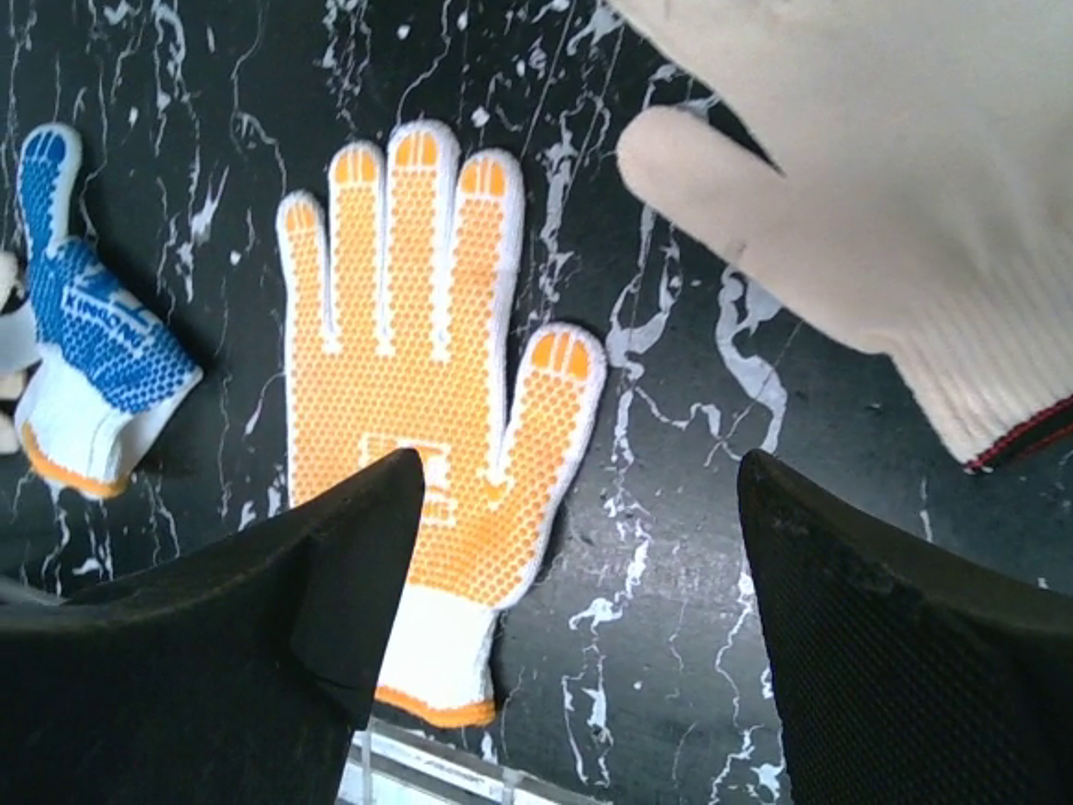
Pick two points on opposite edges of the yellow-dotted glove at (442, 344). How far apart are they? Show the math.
Physical size ≈ 23.2 cm
Edges: (433, 122), (459, 725)
Size in the image = sqrt((459 - 433)^2 + (725 - 122)^2) = 604 px
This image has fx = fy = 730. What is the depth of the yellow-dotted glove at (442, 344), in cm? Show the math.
Depth = focal length * physical size / size in the image = 730 * 23.2 / 604 = 28.0 cm
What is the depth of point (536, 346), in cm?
26.1
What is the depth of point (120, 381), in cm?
32.5
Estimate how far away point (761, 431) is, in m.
0.24
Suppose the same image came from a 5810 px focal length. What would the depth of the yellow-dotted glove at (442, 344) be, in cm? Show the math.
Depth = focal length * physical size / size in the image = 5810 * 23.2 / 604 = 223.2 cm
